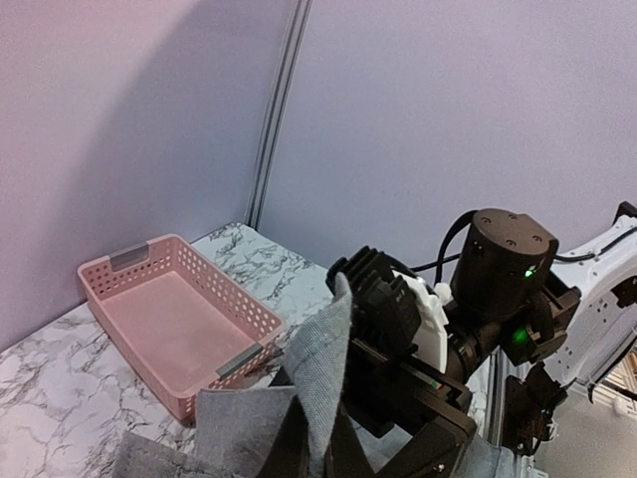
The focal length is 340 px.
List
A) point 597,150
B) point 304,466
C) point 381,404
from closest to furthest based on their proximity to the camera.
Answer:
1. point 304,466
2. point 381,404
3. point 597,150

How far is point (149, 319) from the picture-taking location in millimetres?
515

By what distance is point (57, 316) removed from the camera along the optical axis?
447 millimetres

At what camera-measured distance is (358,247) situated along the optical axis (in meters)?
0.82

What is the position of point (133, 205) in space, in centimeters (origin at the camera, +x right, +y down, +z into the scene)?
(-31.4, -4.9, 53.0)

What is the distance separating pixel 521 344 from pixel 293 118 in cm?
69.3

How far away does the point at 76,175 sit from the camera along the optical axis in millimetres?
399

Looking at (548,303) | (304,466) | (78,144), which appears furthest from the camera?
(78,144)

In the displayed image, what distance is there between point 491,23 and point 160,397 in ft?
2.75

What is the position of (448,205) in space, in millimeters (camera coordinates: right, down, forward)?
(281, -59, 680)

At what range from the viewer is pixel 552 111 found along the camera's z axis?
20.13 inches

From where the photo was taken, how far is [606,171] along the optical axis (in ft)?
1.61

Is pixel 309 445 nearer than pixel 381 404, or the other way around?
pixel 309 445

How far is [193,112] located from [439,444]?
23.69 inches

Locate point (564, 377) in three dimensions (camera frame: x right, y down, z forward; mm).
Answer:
(405, 234, 414)

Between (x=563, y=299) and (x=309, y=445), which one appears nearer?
(x=309, y=445)

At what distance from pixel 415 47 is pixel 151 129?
20.50 inches

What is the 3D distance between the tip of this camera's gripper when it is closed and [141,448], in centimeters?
7.4

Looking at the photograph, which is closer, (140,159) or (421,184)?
(140,159)

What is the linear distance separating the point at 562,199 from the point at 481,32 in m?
0.37

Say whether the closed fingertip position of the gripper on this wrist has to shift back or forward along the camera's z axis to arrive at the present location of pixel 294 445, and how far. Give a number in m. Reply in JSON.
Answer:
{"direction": "back", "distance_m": 0.027}

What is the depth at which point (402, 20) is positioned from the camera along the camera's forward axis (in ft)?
1.91

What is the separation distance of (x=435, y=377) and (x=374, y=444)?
33.6cm

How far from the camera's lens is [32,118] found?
0.981 feet

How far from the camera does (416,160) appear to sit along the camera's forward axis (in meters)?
0.68

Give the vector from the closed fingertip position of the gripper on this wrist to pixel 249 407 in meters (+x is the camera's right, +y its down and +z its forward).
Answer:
(-0.023, 0.007, 0.013)

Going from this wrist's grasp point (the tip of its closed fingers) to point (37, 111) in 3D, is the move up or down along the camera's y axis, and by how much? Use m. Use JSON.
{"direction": "up", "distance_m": 0.203}
